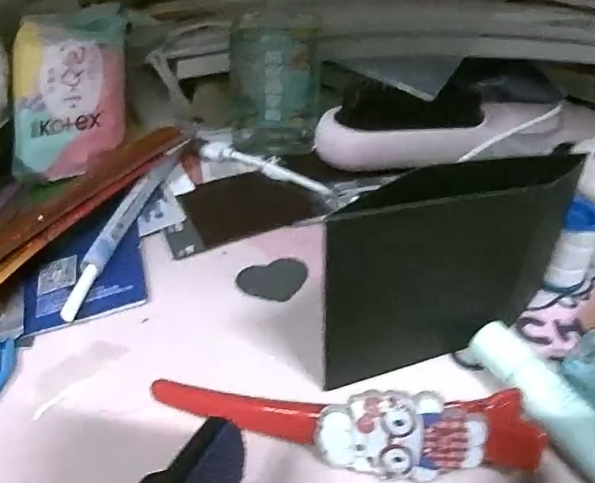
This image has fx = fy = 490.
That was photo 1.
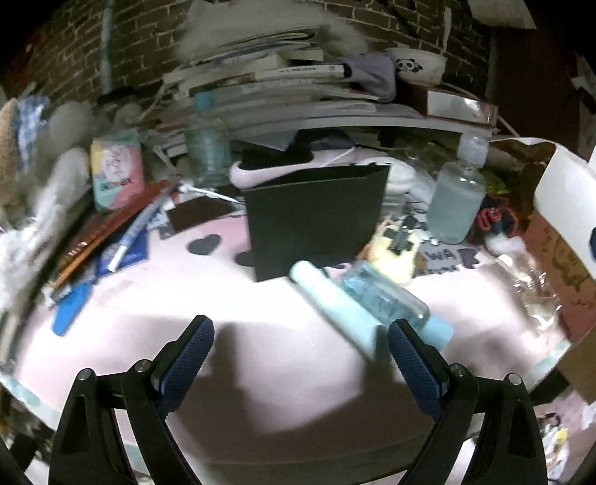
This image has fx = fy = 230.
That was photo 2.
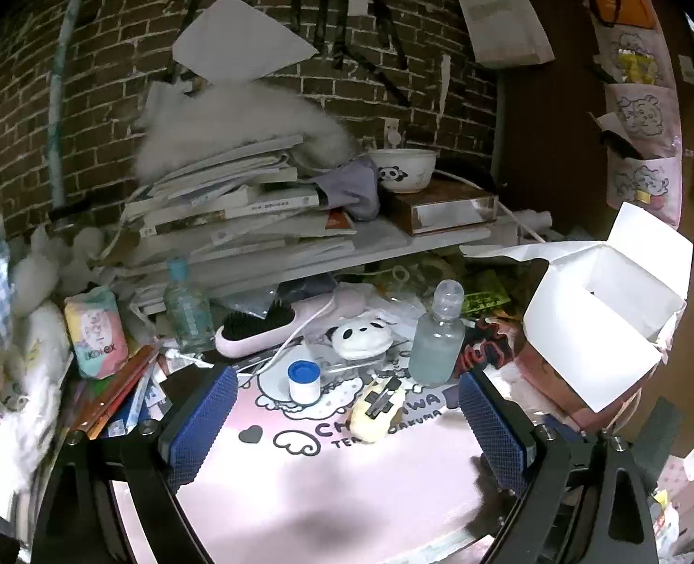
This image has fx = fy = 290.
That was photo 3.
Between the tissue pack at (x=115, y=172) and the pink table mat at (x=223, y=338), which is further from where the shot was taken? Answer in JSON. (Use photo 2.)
{"answer": "tissue pack"}

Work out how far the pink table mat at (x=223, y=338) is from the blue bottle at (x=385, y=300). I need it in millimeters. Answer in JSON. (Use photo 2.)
{"answer_mm": 95}

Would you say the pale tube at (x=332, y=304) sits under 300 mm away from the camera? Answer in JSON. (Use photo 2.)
{"answer": true}

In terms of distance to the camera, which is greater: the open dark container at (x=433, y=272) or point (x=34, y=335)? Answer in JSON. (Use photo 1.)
{"answer": "point (x=34, y=335)"}

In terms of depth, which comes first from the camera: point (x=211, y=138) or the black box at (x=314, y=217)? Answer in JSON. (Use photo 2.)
{"answer": "black box at (x=314, y=217)"}

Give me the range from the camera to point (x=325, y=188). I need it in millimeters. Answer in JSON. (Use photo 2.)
{"answer_mm": 124}

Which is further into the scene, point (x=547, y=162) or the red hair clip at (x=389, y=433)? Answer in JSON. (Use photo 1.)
{"answer": "point (x=547, y=162)"}

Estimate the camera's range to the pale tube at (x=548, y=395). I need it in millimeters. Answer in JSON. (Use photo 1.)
{"answer_mm": 132}

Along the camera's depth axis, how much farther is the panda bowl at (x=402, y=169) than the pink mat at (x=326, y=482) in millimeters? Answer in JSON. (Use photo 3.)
{"answer_mm": 207}

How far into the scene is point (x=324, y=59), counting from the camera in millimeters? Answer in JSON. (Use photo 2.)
{"answer_mm": 296}

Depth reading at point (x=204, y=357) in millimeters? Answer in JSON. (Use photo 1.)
{"answer_mm": 168}

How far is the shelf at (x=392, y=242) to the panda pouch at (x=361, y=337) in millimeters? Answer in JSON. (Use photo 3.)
{"answer_mm": 158}

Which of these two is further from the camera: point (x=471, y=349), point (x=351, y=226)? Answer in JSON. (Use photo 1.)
{"answer": "point (x=471, y=349)"}

